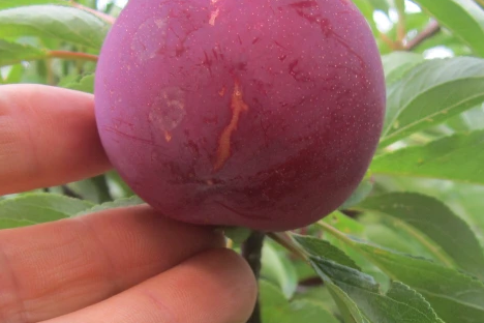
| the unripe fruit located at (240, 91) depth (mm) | 174 |
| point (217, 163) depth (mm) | 180 |
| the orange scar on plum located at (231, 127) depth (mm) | 176 |
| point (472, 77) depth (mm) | 230 |
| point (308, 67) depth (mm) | 176 |
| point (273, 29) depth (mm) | 175 |
